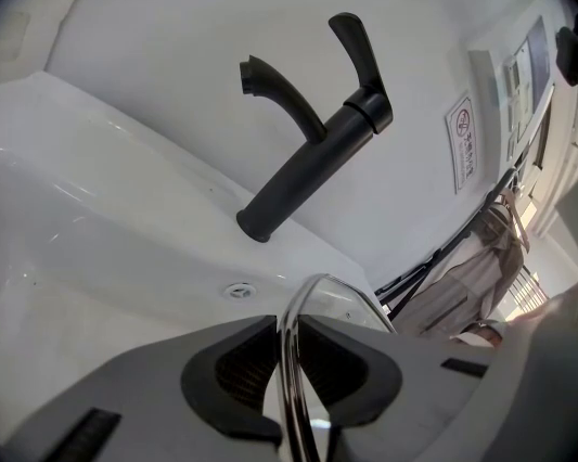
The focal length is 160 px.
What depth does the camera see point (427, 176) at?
Its depth is about 29.9 centimetres.

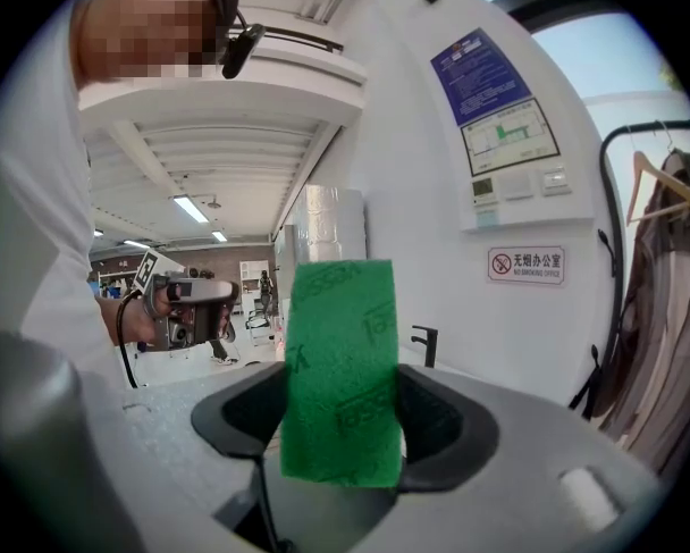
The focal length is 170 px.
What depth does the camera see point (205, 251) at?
Its depth is about 412.5 centimetres.

